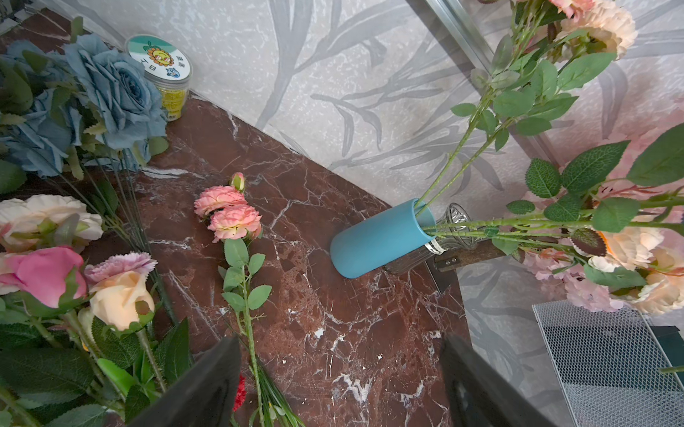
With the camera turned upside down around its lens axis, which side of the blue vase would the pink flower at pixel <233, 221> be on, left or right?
Right.
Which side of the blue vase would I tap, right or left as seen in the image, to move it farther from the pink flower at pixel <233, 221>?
Left.
